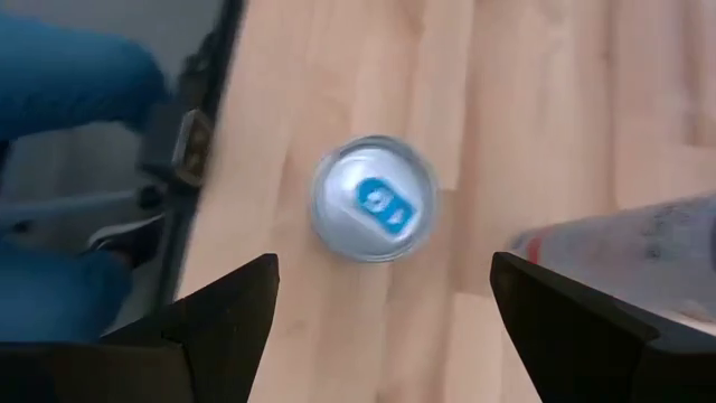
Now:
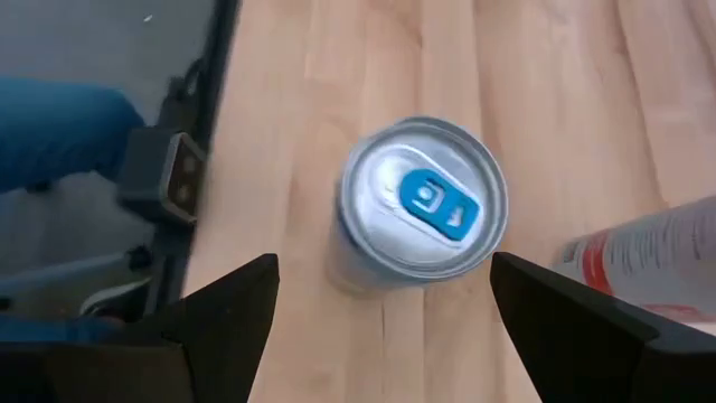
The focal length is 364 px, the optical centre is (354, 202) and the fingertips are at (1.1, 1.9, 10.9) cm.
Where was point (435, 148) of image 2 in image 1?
[391, 161]
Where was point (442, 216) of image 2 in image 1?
[386, 215]
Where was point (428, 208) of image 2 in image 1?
[377, 208]
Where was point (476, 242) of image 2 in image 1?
[408, 236]
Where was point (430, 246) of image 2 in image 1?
[373, 237]
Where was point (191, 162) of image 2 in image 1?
[201, 134]
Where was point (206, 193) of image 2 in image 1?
[212, 158]
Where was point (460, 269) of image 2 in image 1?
[395, 254]
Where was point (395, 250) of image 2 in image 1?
[348, 239]
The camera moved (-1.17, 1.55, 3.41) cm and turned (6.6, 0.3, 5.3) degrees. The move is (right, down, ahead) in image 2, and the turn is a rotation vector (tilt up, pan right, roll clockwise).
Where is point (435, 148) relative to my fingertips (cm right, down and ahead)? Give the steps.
Same point in image 1: (391, 161)
Lens distortion: small
Corrected for the turn = (391, 161) rotated by (-6.6, -0.3, -5.3) degrees = (387, 200)
Parallax in y = 200 − 148 = 52 px
Pixels from centre = 200 − 202 = -2 px
Depth = (focal length × move down − pixels from centre × move ahead) / parallax = (364 × 1.55 − (-2) × 3.41) / 52 = (564.2 − (-6.82)) / 52 = 571.02 / 52 = 11.0 cm
Right of the camera = (x − centre x) × depth / focal length = (435 − 354) × 11.0 / 364 = 2.4 cm
Down from the camera = (y − centre y) × depth / focal length = (148 − 202) × 11.0 / 364 = -1.6 cm
From the fingertips = (right, down, depth) − fingertips = (2.4, -1.6, 11.0) − (1.1, 1.9, 10.9) = (1.3, -3.5, 0.1) cm
Between the fingers? no
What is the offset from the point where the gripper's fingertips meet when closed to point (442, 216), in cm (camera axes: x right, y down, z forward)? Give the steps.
Same point in image 1: (386, 215)
Lens distortion: small
Corrected for the turn = (386, 215) rotated by (-6.6, -0.3, -5.3) degrees = (387, 254)
Parallax in x = 387 − 442 = -55 px
Pixels from centre = 387 − 354 = 33 px
Depth = (focal length × move right − pixels from centre × move ahead) / parallax = (364 × (-1.17) − 33 × 3.41) / (-55) = (-425.88 − 112.53) / (-55) = -538.41 / (-55) = 9.8 cm
Right of the camera = (x − centre x) × depth / focal length = (442 − 354) × 9.8 / 364 = 2.4 cm
Down from the camera = (y − centre y) × depth / focal length = (216 − 202) × 9.8 / 364 = 0.4 cm
From the fingertips = (right, down, depth) − fingertips = (2.4, 0.4, 9.8) − (1.1, 1.9, 10.9) = (1.3, -1.5, -1.1) cm
Between the fingers? maybe
